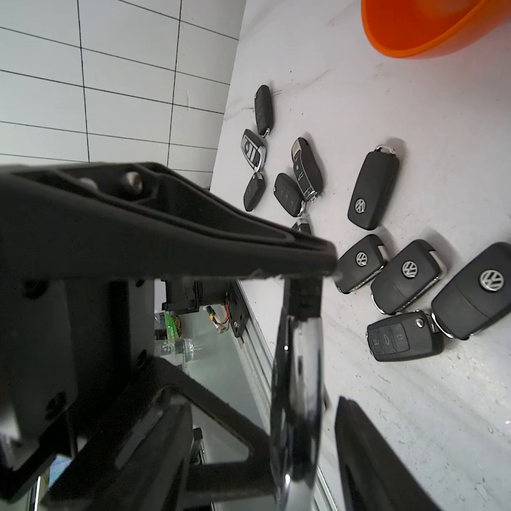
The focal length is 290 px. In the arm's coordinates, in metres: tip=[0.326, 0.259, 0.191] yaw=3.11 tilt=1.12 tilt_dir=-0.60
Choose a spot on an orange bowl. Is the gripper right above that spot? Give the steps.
Orange bowl: pixel (433, 27)
Where the gripper would land: (272, 415)
Error right in the picture ≈ -0.026 m (as if seen from straight overhead; perspective puts the point's pixel right of the landing spot)
Error up in the picture ≈ 0.206 m
Picture right, in the arm's axes = (cos(yaw), sin(yaw)) = (cos(3.11), sin(3.11)) = (-1.000, 0.032)
Picture up, in the arm's axes = (-sin(yaw), cos(yaw)) = (-0.032, -1.000)
Move = error right × picture right + error up × picture up = -0.026 × (-1.000, 0.032) + 0.206 × (-0.032, -1.000) = (0.019, -0.207) m
Target = tip + move = (0.326, 0.259) + (0.019, -0.207) = (0.345, 0.052) m
Distance to move = √(0.019² + (-0.207)²) = 0.208 m
Lined up (within 0.02 m)? 0.208 ≥ 0.02, so no
